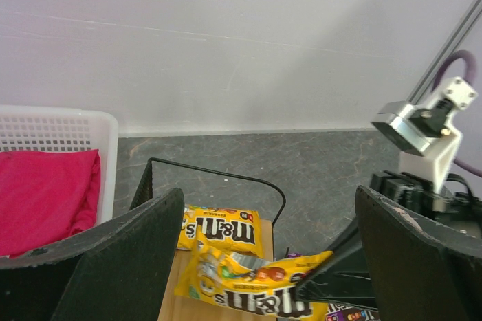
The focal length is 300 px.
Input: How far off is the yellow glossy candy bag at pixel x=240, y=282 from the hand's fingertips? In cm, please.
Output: Approx. 12.0 centimetres.
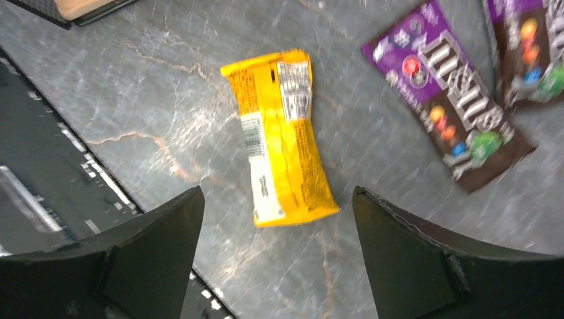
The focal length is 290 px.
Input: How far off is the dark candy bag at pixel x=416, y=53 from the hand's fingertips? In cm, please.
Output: Approx. 13.7 centimetres.
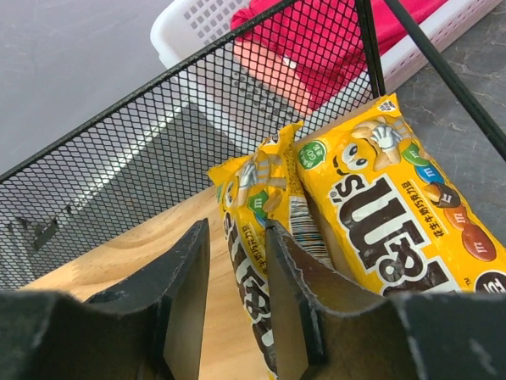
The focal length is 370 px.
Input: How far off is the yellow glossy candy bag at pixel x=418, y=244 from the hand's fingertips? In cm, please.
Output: Approx. 7.0 centimetres.
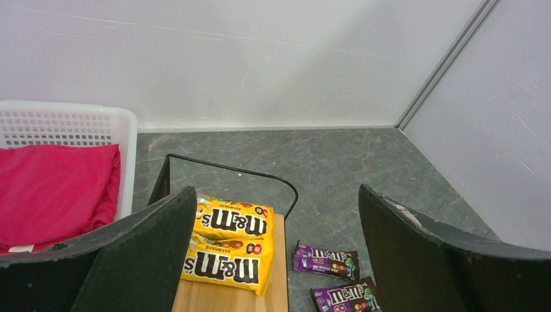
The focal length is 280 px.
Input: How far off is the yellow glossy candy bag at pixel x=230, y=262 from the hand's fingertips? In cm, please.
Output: Approx. 17.5 centimetres.
